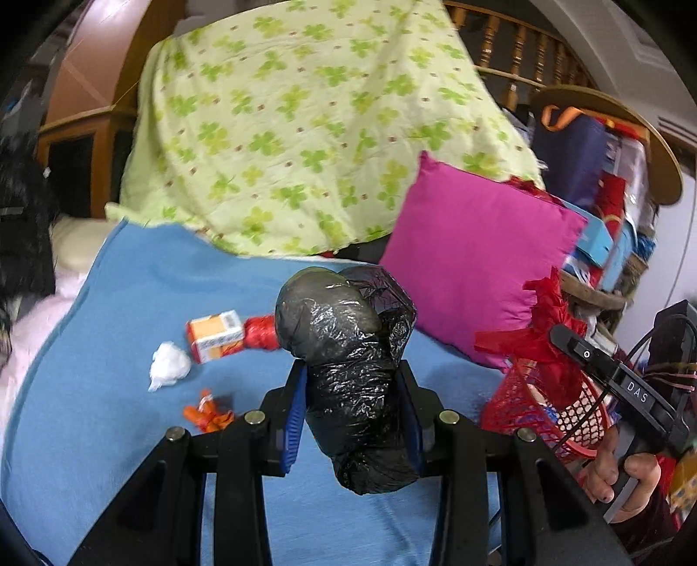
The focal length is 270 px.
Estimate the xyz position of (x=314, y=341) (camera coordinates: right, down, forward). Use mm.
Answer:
(-13, 17, 106)

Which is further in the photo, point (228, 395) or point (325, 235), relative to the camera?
point (325, 235)

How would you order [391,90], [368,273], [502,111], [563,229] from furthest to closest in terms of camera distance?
[502,111] → [391,90] → [563,229] → [368,273]

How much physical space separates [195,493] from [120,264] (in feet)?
2.087

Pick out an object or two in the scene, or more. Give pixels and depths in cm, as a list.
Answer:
- magenta cushion (475, 265): 45.2 cm
- white tissue wad (168, 366): 29.4 cm
- orange carton (215, 335): 35.2 cm
- red ribbon (544, 335): 17.6 cm
- red wrapper (261, 332): 39.3 cm
- green clover-print cloth (304, 131): 84.8 cm

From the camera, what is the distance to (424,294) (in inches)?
20.59

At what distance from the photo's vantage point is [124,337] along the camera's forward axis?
1.096 ft

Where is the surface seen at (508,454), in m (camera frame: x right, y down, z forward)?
(0.049, 0.048, 0.060)

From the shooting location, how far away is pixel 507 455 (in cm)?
6.0

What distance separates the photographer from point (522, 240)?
1.324ft

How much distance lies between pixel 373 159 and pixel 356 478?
88.2cm

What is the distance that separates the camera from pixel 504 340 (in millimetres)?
210

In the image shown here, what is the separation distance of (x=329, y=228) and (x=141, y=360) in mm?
741

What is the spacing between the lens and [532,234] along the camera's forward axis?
39.3 centimetres

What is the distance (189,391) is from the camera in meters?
0.306

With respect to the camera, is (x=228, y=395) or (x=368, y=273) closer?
(x=368, y=273)

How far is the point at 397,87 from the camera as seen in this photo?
66.9 cm

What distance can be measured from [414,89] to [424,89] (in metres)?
0.033
